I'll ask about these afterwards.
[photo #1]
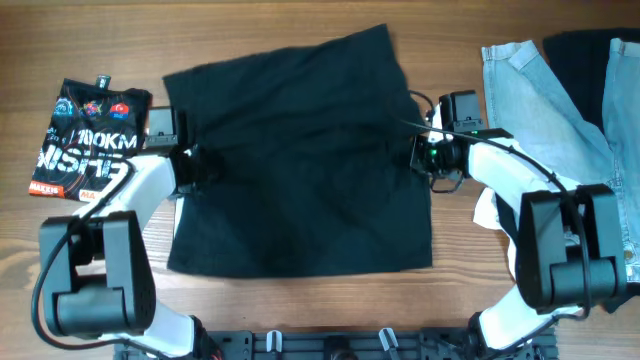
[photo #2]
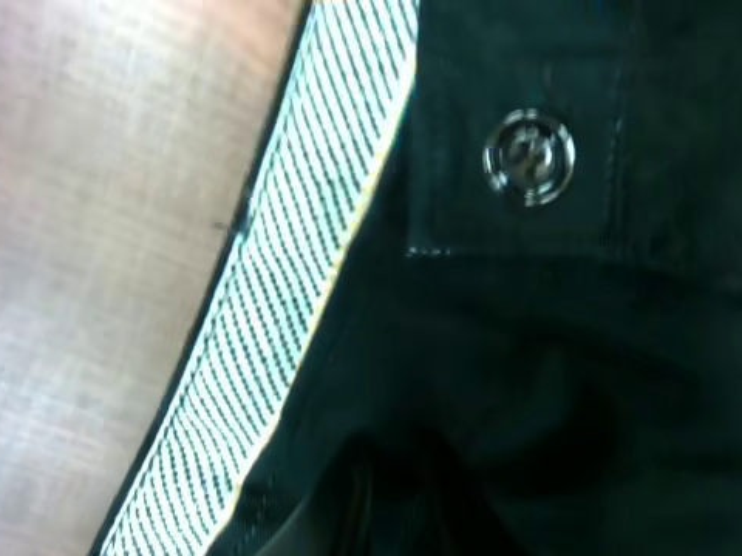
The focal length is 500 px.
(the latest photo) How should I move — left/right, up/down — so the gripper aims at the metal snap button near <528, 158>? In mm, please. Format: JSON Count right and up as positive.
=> {"right_mm": 23, "up_mm": 52}
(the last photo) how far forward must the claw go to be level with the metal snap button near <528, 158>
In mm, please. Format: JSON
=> {"value_mm": 19}
